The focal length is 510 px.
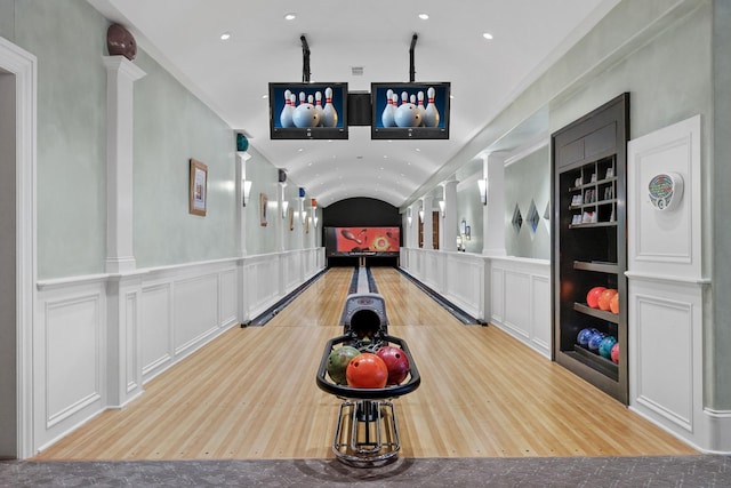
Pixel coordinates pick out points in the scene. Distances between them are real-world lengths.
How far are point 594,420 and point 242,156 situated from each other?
6185mm

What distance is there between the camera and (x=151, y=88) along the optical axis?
16.1ft

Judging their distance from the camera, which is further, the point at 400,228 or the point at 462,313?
the point at 400,228

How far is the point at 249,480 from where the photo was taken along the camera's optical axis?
9.28ft

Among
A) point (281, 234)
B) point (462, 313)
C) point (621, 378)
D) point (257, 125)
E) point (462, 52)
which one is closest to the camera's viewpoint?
point (621, 378)

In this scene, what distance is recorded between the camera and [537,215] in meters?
10.4

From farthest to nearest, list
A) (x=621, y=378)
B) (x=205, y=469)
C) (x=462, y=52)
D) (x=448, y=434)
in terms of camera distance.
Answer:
(x=462, y=52) → (x=621, y=378) → (x=448, y=434) → (x=205, y=469)

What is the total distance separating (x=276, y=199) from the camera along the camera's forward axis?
38.3ft

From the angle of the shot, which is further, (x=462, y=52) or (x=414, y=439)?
(x=462, y=52)

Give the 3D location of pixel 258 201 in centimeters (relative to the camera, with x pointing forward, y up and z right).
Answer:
(959, 80, -202)

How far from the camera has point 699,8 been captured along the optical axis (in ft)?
10.4

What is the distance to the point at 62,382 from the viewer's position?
11.4 feet

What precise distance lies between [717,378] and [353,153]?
33.8 ft

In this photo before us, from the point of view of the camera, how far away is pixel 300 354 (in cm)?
601

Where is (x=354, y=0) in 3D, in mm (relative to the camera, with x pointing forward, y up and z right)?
(4668, 2237, -100)

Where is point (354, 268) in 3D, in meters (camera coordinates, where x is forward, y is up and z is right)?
(24.59, -1.16, -0.53)

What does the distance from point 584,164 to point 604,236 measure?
92 cm

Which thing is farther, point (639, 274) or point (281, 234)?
point (281, 234)

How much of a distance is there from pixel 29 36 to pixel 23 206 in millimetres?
1063

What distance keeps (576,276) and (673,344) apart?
1.86 metres

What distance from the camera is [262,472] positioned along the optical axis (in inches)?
115

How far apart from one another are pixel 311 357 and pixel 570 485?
3.58m

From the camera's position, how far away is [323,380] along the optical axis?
285cm
